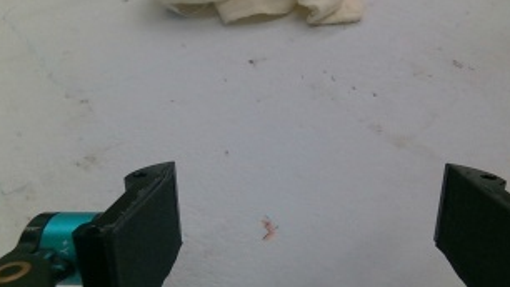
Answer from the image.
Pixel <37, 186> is 0.0 cm above the table.
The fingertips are 5.4 cm off the table.
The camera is 14.1 cm above the table.
